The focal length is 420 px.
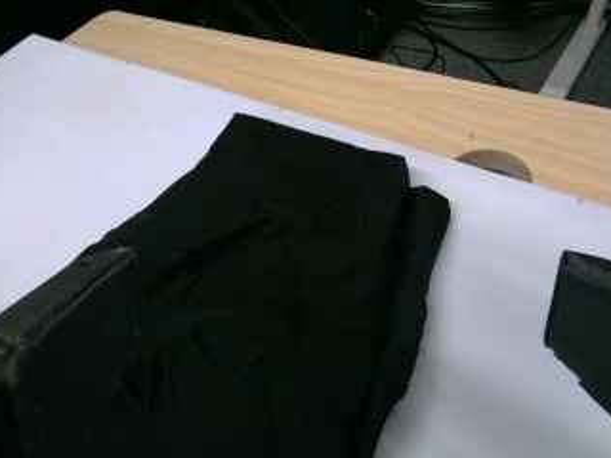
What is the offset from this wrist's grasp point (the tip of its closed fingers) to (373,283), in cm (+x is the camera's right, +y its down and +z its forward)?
(2.2, 1.7, 7.1)

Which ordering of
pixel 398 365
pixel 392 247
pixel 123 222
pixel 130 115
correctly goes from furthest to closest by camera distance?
pixel 130 115 > pixel 123 222 > pixel 392 247 > pixel 398 365

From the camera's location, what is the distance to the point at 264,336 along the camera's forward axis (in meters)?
0.18

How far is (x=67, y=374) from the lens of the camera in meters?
0.06

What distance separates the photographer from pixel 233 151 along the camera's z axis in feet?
0.91

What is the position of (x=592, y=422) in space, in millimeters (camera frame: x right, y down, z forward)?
(106, 72, 154)

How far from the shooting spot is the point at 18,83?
1.446 feet

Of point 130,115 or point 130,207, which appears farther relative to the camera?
point 130,115

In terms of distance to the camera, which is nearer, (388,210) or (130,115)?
(388,210)

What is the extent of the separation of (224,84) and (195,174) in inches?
5.78

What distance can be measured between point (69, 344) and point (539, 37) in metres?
1.62

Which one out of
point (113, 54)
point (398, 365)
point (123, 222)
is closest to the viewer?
point (398, 365)

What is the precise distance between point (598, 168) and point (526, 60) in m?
1.26

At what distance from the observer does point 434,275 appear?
0.20 meters

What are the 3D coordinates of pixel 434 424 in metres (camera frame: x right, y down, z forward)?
(0.051, 0.078, 0.165)

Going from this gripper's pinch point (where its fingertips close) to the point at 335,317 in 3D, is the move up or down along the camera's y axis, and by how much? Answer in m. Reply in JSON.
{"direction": "down", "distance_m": 0.031}

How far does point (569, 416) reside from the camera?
6.15 inches

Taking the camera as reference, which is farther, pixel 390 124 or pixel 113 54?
pixel 113 54

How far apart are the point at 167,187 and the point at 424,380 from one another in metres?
0.21

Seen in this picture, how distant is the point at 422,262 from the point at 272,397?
9.2 cm

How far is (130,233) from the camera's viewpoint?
24.8cm

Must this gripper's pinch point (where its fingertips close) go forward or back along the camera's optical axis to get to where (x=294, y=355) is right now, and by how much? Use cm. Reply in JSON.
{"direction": "forward", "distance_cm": 6.2}

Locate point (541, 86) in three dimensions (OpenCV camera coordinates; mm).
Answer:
(685, -413, 1205)

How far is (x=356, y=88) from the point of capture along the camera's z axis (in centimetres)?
33.9

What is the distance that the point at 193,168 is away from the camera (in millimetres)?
281

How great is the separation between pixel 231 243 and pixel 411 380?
11.4 cm

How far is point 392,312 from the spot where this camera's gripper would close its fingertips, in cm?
8.3
